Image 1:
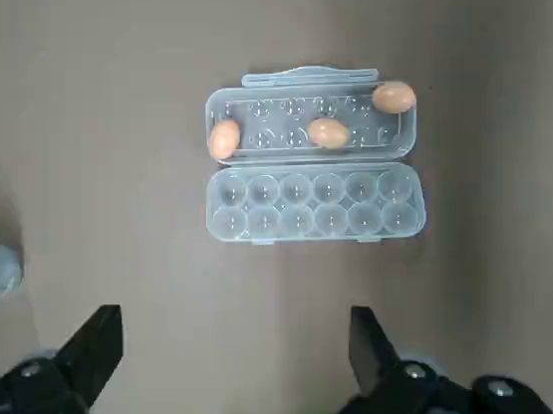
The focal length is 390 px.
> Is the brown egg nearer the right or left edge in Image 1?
Right
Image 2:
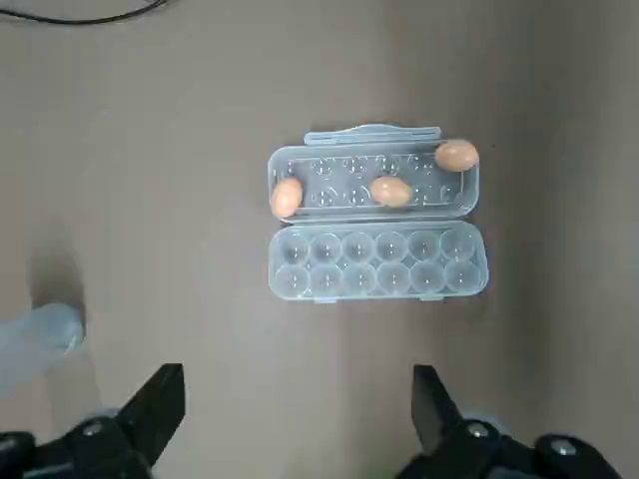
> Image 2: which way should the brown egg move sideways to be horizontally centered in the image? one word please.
Left
